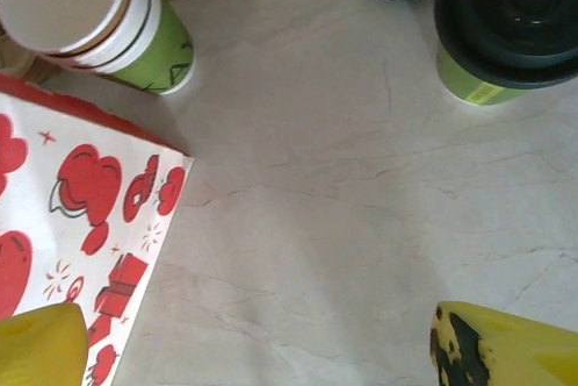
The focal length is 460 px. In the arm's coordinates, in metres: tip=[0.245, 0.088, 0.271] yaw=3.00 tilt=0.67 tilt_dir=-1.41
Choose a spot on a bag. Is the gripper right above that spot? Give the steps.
Bag: at (29, 199)
Where the gripper would land: (336, 258)
Error right in the picture ≈ -0.130 m
Error up in the picture ≈ 0.036 m
Picture right, in the arm's axes = (cos(yaw), sin(yaw)) = (cos(3.00), sin(3.00)) = (-0.990, 0.141)
Picture up, in the arm's axes = (-sin(yaw), cos(yaw)) = (-0.141, -0.990)
Move = error right · picture right + error up · picture up = -0.130 · (-0.990, 0.141) + 0.036 · (-0.141, -0.990) = (0.124, -0.054) m
Goal = tip + move = (0.245, 0.088) + (0.124, -0.054) = (0.369, 0.034) m
Length of the move = √(0.124² + (-0.054)²) = 0.135 m
Lined up (within 0.02 m)? 0.135 ≥ 0.02, so no
